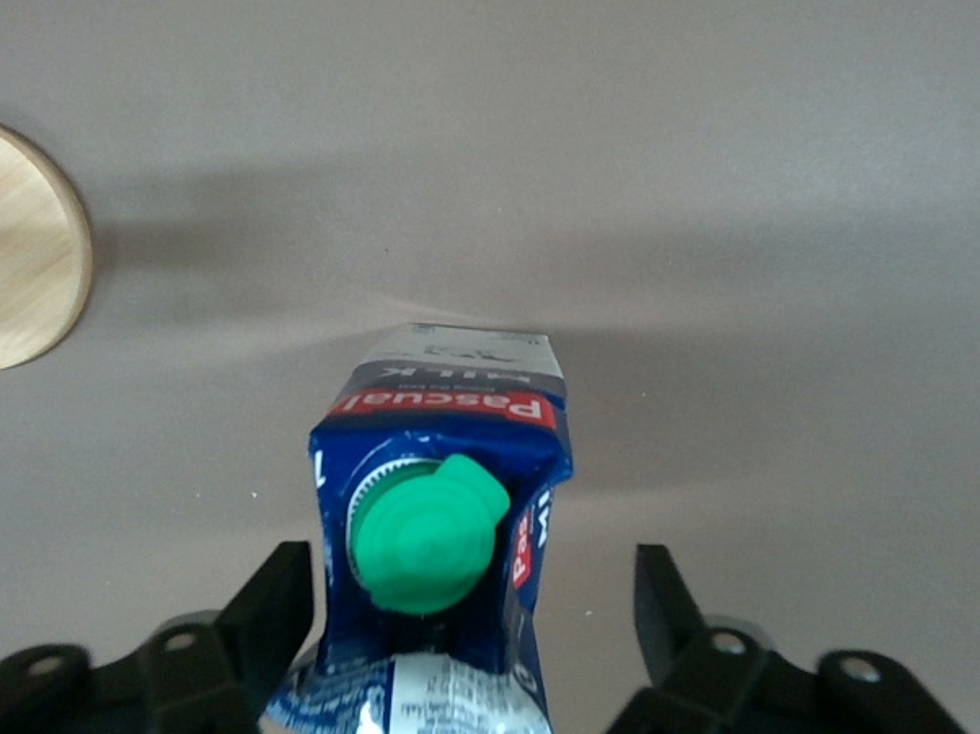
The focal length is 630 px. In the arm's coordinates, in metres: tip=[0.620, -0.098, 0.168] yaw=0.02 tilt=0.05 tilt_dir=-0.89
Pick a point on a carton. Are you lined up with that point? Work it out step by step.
Carton: pixel (450, 441)
Spot straight below the gripper: (472, 588)
Error right in the image ~ -0.002 m
Error up in the image ~ 0.047 m
Image right, in the arm's axes = (cos(yaw), sin(yaw)) = (cos(0.02), sin(0.02)) = (1.000, 0.020)
Image up, in the arm's axes = (-sin(yaw), cos(yaw)) = (-0.020, 1.000)
Move = error right * image right + error up * image up = -0.002 * (1.000, 0.020) + 0.047 * (-0.020, 1.000) = (-0.003, 0.047) m
Target = tip + move = (0.620, -0.098) + (-0.003, 0.047) = (0.617, -0.051) m
Length of the move = sqrt((-0.003)**2 + 0.047**2) = 0.047 m
Lined up (within 0.02 m)? 0.047 >= 0.02, so no
